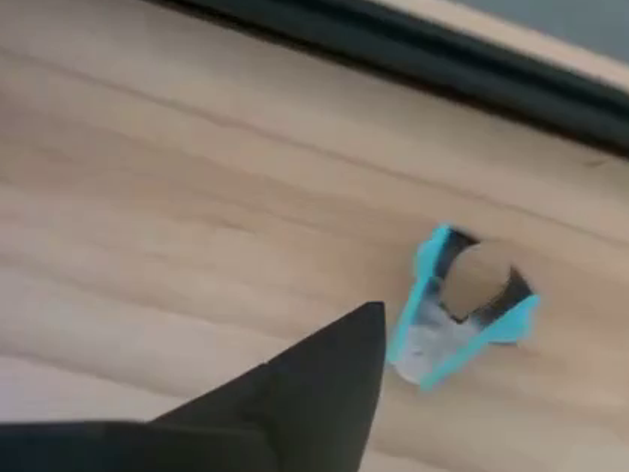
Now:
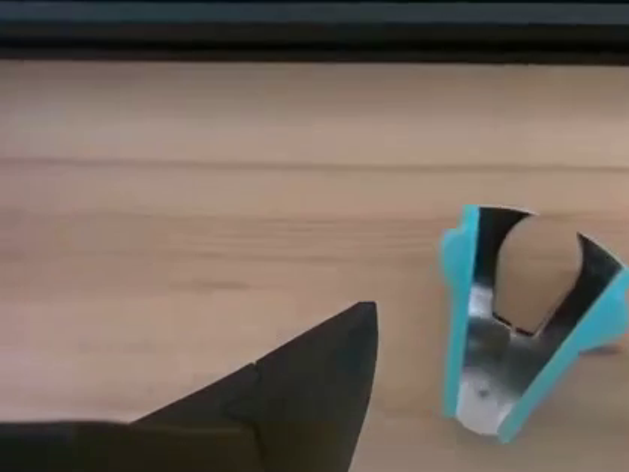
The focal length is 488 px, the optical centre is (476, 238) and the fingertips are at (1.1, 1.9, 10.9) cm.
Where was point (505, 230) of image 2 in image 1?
[461, 248]
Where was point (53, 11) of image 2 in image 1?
out of view
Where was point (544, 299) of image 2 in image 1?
[475, 299]
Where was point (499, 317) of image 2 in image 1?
[441, 305]
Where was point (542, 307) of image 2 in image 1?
[472, 304]
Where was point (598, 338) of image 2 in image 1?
[502, 336]
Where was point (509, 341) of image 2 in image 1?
[444, 323]
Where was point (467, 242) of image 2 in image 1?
[434, 250]
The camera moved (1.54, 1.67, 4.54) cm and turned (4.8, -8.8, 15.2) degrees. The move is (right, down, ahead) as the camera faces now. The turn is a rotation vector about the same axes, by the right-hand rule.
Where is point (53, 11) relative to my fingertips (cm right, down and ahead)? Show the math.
In image 1: out of view, so can't triangulate
Depth ≈ 14.7 cm
Right of the camera ≈ -12.9 cm
Down from the camera ≈ -6.9 cm
Offset = (right, down, depth) - fingertips = (-12.9, -6.9, 14.7) - (1.1, 1.9, 10.9) = (-14.0, -8.8, 3.8) cm
Between the fingers? no
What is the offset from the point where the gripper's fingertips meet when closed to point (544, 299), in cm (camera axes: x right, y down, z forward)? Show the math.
In image 1: (475, 299)
Lens distortion: small
Without the rotation = (475, 299) rotated by (-4.8, 8.8, -15.2) degrees = (572, 330)
Parallax in y = 330 - 299 = 31 px
Pixels from centre = 330 - 238 = 92 px
Depth = (focal length · move down - pixels from centre · move ahead) / parallax = (488 · 1.67 - 92 · 4.54) / 31 = (814.96 - 417.68) / 31 = 397.28 / 31 = 12.8 cm
Right of the camera = (x - centre x) · depth / focal length = (544 - 476) · 12.8 / 488 = 1.8 cm
Down from the camera = (y - centre y) · depth / focal length = (299 - 238) · 12.8 / 488 = 1.6 cm
Offset = (right, down, depth) - fingertips = (1.8, 1.6, 12.8) - (1.1, 1.9, 10.9) = (0.7, -0.3, 1.9) cm
Between the fingers? no
